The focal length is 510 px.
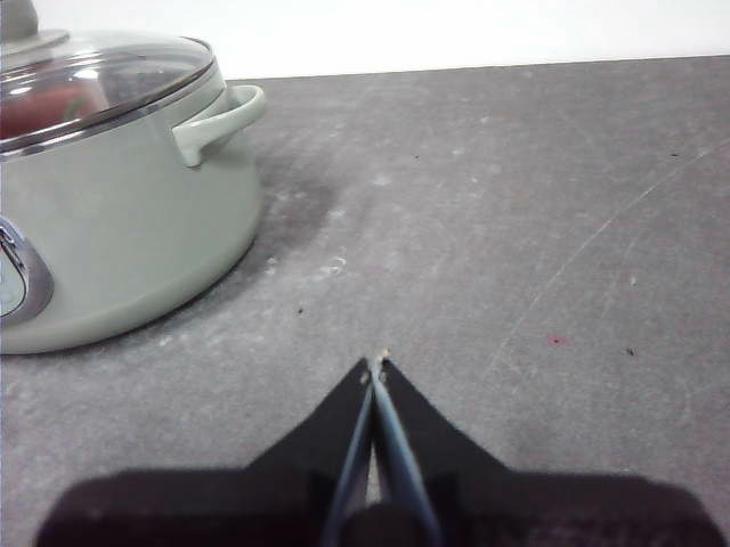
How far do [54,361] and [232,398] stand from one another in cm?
13.1

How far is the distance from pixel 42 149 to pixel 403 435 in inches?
9.76

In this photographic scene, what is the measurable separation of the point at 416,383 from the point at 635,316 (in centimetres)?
13.2

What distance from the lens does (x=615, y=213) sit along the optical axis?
381 millimetres

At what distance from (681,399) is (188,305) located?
0.30 metres

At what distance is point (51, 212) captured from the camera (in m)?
0.26

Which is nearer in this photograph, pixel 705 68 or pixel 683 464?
pixel 683 464

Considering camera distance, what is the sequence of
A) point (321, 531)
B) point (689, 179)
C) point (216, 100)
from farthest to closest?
point (689, 179) → point (216, 100) → point (321, 531)

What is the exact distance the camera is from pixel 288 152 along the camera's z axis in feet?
1.84

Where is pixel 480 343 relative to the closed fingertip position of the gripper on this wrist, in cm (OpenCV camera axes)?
(6.1, 1.5, 15.8)

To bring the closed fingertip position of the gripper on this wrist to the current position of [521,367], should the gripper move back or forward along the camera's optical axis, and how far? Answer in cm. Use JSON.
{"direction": "forward", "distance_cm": 14.1}

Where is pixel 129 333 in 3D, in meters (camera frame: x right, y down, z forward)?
(-0.160, 0.040, 0.338)

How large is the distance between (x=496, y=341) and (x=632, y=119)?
344mm

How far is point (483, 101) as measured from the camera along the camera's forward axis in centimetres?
60.3

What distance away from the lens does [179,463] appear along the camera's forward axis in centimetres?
25.4

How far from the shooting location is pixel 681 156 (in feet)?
1.44

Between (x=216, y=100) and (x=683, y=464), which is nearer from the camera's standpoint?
(x=683, y=464)

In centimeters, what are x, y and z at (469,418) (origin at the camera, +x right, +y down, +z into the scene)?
(4.7, 7.2, 25.3)

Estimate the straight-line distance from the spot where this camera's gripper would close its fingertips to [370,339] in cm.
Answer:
17.4

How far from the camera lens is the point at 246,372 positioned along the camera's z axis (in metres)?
0.30

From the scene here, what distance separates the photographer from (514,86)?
633mm

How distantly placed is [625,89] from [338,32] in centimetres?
40.0

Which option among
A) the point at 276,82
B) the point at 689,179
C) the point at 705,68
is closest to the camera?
the point at 689,179

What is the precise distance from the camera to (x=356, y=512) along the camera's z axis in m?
0.10

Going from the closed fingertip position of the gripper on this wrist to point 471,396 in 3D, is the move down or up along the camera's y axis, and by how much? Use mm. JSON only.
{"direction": "down", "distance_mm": 38}

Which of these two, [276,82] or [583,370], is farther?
[276,82]

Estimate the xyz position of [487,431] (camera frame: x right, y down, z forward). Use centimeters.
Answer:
(5.4, 7.6, 24.6)
